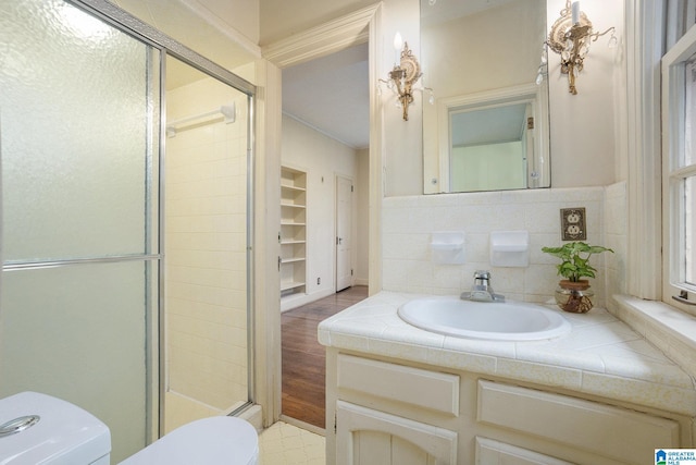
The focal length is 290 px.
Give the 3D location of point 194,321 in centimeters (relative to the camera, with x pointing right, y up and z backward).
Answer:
(-115, -66, -214)

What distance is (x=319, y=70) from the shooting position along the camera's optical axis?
1957mm

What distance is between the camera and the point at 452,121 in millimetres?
1310

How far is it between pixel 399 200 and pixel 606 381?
94 cm

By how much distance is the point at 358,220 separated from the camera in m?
5.69

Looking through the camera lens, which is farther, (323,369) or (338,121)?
(338,121)

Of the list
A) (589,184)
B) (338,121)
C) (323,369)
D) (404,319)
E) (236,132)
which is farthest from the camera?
(338,121)

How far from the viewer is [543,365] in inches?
25.3

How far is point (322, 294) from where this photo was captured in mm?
4742

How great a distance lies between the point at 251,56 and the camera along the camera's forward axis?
175cm

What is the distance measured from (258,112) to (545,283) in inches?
68.3

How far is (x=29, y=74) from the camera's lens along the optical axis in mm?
1027

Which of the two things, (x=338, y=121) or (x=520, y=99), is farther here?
(x=338, y=121)

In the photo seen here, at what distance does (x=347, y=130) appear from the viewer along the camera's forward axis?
458 centimetres

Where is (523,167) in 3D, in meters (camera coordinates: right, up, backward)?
(0.72, 0.27, -1.18)

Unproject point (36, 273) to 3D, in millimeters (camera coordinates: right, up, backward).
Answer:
(-1141, -151, -1051)

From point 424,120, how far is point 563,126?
547 mm

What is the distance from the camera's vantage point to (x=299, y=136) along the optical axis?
418 cm

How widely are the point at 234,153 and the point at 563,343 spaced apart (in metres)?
1.96

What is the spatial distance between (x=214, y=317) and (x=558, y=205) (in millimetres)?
2091

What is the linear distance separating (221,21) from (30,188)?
1206mm

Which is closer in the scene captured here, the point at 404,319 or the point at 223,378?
the point at 404,319

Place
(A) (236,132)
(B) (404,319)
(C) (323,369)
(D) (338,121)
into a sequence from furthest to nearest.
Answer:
(D) (338,121) > (C) (323,369) > (A) (236,132) > (B) (404,319)
